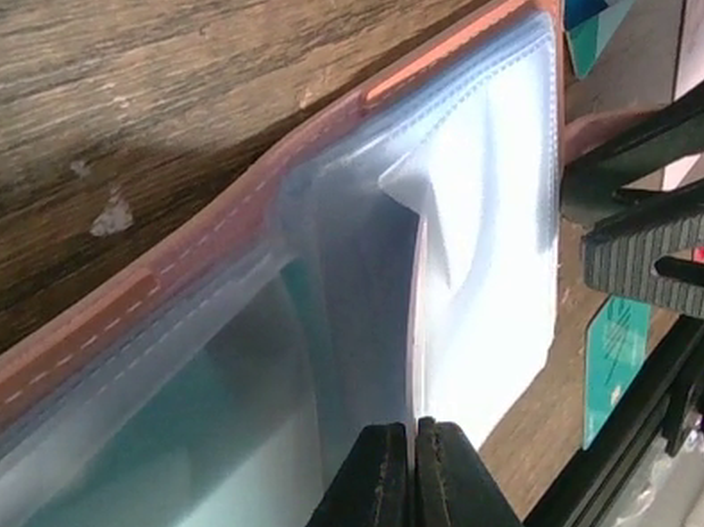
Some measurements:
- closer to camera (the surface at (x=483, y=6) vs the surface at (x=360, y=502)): the surface at (x=360, y=502)
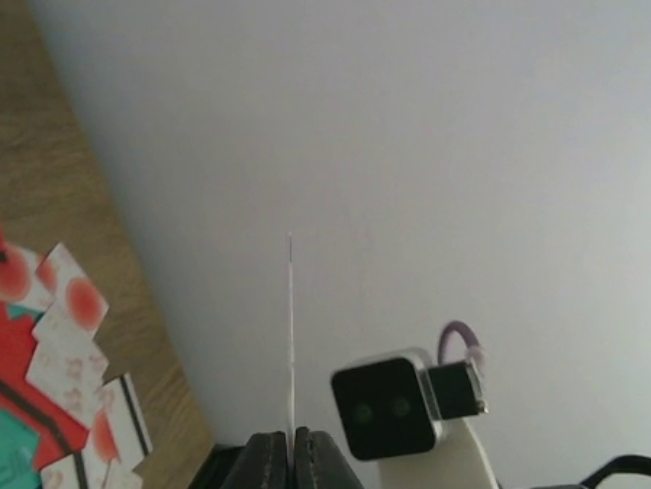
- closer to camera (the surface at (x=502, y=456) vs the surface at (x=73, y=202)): the surface at (x=73, y=202)
